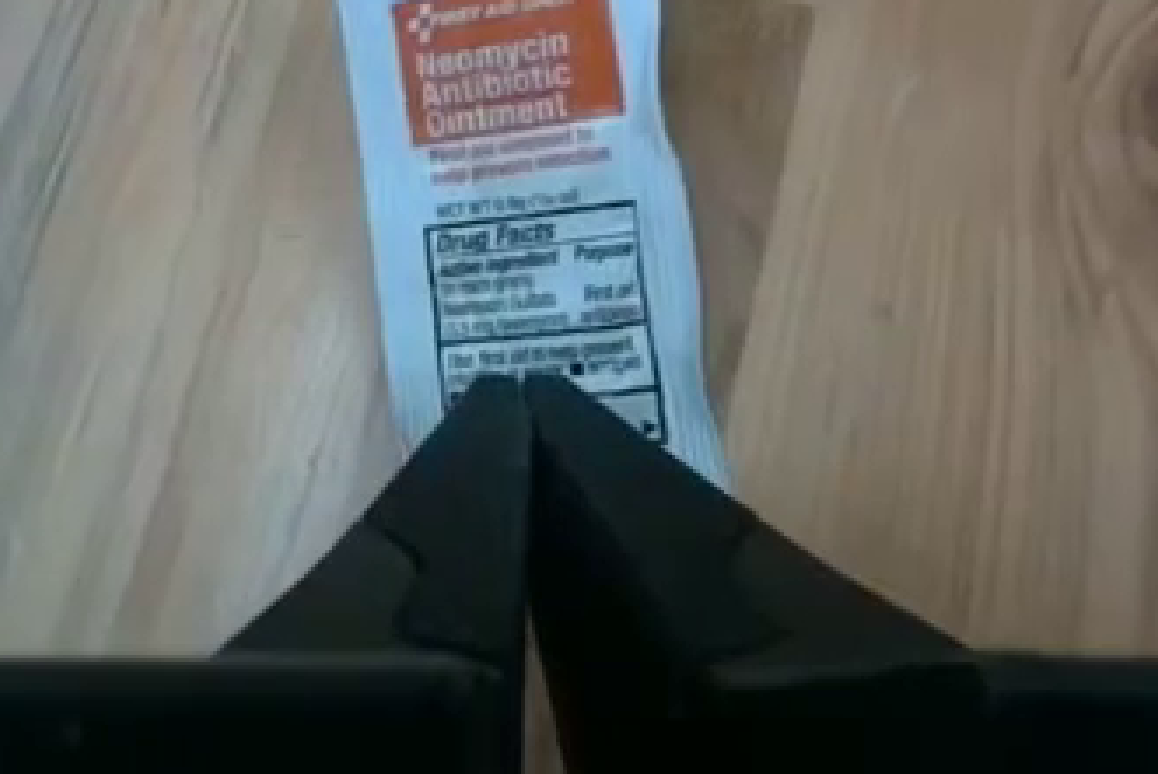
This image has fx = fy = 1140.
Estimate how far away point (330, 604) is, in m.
0.06
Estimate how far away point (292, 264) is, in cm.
12.1
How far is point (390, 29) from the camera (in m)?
0.12
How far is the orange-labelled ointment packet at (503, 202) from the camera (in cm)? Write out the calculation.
Real size ~ 3.2 cm
Edge pixels: (374, 221), (679, 178)
Size in the image = sqrt((679 - 374)**2 + (221 - 178)**2) = 308 px
Distance from the camera = focal length * real size / size in the image = 1140 * 3.2 / 308 = 11.8 cm
